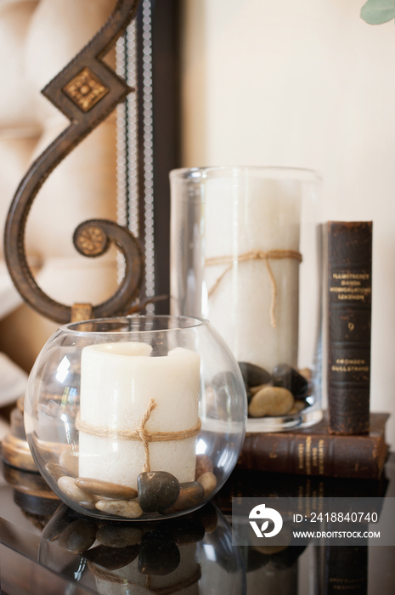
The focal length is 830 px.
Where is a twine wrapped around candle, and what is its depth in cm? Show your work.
Position in the image: (138, 433)
Edges: (77, 429), (198, 433)
Size in the image = sqrt((198 - 77)**2 + (433 - 429)**2) = 121 px
Real size ~ 9.7 cm
Depth = focal length * real size / size in the image = 830 * 9.7 / 121 = 66.5 cm
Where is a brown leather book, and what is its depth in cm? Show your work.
Position in the image: (348, 325)
Edges: (348, 433), (350, 223)
Size in the image = sqrt((350 - 348)**2 + (433 - 223)**2) = 210 px
Real size ~ 20.1 cm
Depth = focal length * real size / size in the image = 830 * 20.1 / 210 = 79.4 cm
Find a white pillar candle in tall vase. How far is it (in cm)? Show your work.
Position in the image: (247, 267)
Edges: (242, 168), (264, 367)
Size in the image = sqrt((264 - 242)**2 + (367 - 168)**2) = 200 px
Real size ~ 20.1 cm
Depth = focal length * real size / size in the image = 830 * 20.1 / 200 = 83.4 cm
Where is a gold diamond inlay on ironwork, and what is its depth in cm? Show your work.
Position in the image: (86, 89)
Edges: (63, 88), (109, 90)
Size in the image = sqrt((109 - 63)**2 + (90 - 88)**2) = 46 px
Real size ~ 4.6 cm
Depth = focal length * real size / size in the image = 830 * 4.6 / 46 = 83.0 cm
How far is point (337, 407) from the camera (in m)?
0.79
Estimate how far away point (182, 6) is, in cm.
110.1
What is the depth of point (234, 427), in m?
0.72
